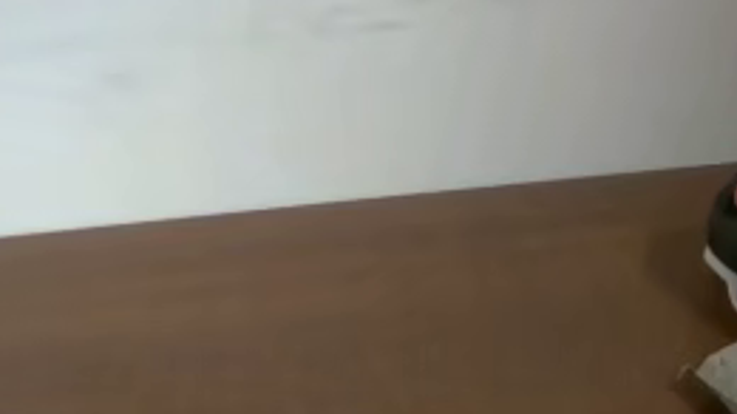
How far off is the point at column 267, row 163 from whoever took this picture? 62.0 centimeters
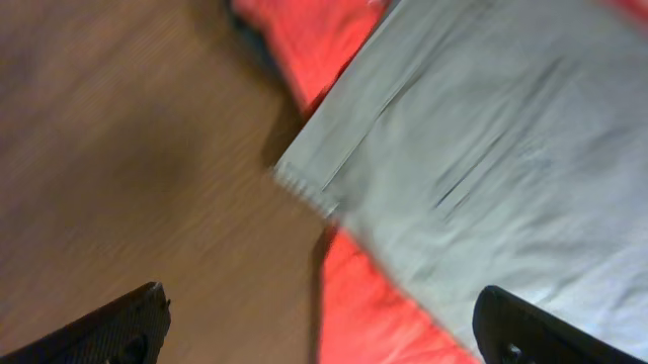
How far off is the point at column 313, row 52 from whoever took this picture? 20.3 centimeters
